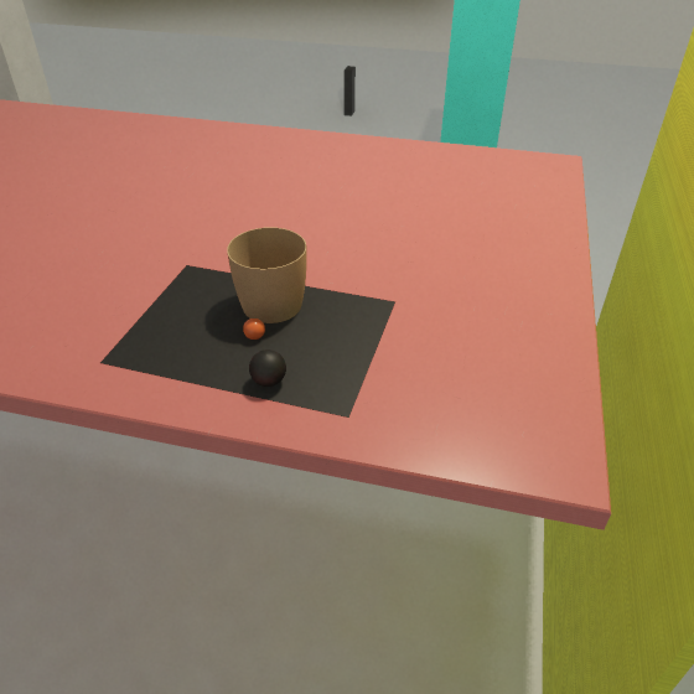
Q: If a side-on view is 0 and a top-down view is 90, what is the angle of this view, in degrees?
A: 41°
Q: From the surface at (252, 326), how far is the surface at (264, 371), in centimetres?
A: 8.9 cm
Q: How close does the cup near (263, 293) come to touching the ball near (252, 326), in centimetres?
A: 1.3 cm
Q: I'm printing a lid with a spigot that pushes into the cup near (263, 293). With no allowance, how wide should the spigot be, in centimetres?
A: 9.0 cm
